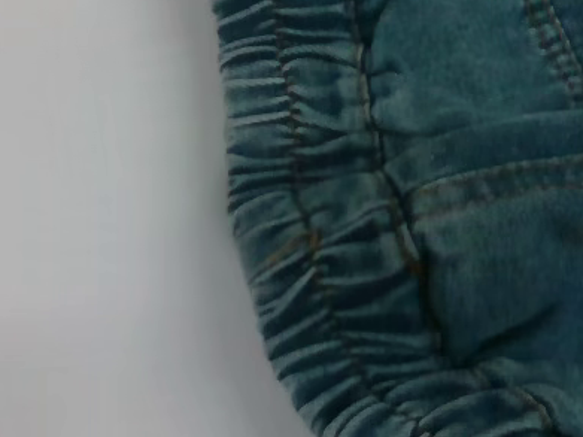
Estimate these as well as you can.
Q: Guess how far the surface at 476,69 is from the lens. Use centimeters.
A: The camera is 25.8 centimeters from the surface at 476,69.
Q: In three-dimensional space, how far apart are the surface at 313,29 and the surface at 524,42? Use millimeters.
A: Approximately 61 millimeters.
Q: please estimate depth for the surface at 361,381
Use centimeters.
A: The camera is 23.0 centimeters from the surface at 361,381.
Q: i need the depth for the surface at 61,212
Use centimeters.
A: About 25.9 centimeters from the camera.
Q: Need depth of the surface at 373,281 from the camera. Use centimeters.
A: The depth is 23.7 centimeters.
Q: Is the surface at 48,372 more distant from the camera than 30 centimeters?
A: Nope
